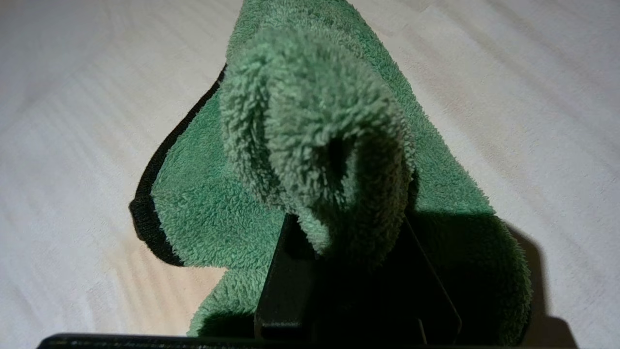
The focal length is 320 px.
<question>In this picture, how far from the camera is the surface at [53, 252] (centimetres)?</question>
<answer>About 19.3 centimetres</answer>
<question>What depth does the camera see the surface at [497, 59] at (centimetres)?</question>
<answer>About 17.7 centimetres</answer>
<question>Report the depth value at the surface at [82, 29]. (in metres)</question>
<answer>About 0.256 metres</answer>
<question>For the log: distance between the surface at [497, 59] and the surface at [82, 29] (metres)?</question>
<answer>About 0.308 metres</answer>
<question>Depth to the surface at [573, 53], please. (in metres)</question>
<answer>About 0.170 metres</answer>
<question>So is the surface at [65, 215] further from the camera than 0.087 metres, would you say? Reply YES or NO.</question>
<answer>YES</answer>
